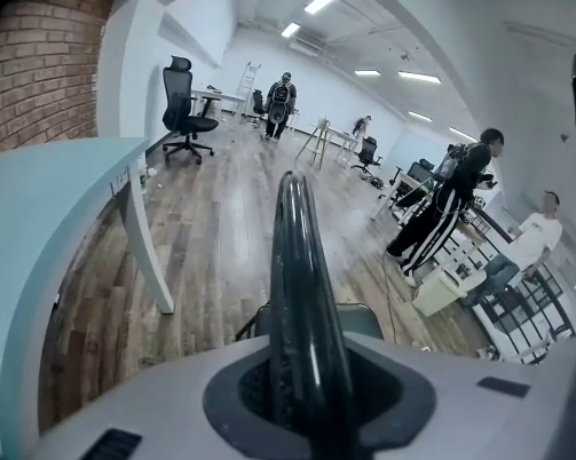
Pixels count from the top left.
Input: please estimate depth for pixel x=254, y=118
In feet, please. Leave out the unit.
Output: 17
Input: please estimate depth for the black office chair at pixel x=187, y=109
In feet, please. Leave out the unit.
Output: 6
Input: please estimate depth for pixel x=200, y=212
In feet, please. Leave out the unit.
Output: 4
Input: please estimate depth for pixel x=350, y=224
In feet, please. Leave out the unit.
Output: 6
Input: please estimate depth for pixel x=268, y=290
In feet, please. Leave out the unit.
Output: 3
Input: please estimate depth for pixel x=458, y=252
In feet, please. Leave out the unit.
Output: 5
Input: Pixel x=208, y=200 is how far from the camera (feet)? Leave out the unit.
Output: 5
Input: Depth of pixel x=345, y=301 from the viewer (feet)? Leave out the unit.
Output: 4
